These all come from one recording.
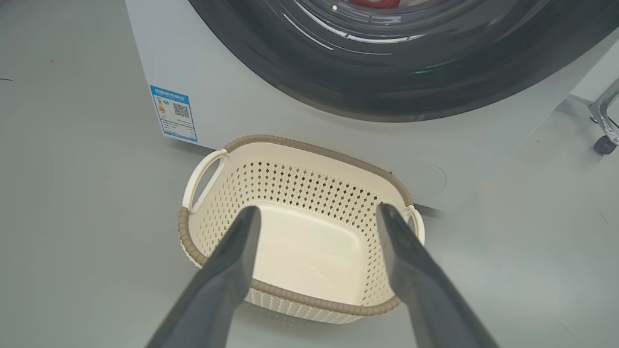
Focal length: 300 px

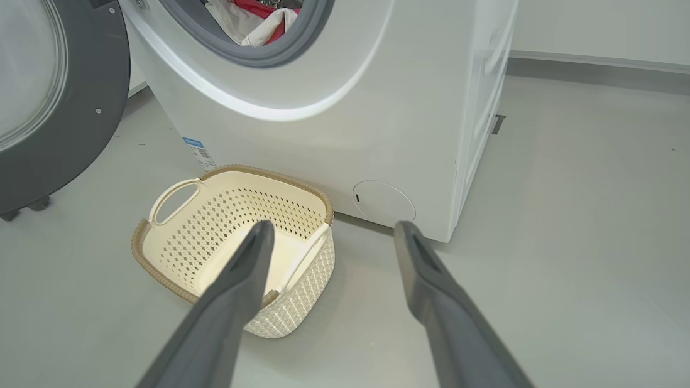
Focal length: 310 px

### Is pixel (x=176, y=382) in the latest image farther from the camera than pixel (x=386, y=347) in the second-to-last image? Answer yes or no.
no

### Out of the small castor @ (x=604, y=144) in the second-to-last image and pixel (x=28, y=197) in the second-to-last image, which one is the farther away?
the small castor @ (x=604, y=144) in the second-to-last image

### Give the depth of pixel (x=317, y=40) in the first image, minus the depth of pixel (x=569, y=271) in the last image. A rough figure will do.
-133 mm

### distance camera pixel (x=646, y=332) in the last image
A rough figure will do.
395 mm

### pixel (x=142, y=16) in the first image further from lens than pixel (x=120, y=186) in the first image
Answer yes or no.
no

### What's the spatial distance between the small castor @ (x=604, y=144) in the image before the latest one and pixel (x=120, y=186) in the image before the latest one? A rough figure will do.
1311 mm

